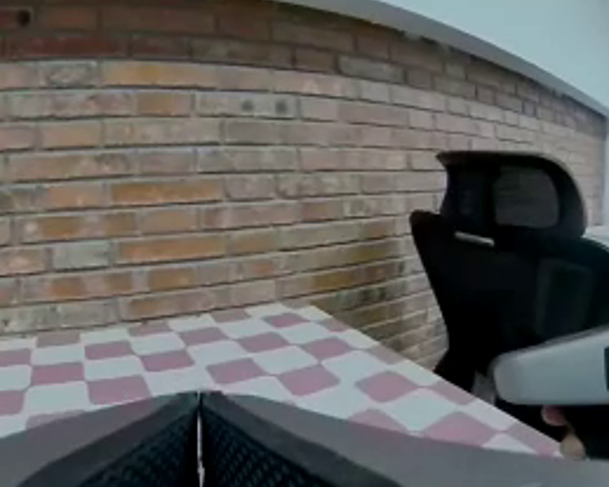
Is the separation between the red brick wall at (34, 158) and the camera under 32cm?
No

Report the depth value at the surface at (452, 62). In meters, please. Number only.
1.074

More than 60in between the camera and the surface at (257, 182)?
No

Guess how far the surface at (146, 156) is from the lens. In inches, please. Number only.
24.1

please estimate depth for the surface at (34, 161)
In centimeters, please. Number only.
49.5

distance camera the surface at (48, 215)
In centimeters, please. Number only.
52.5

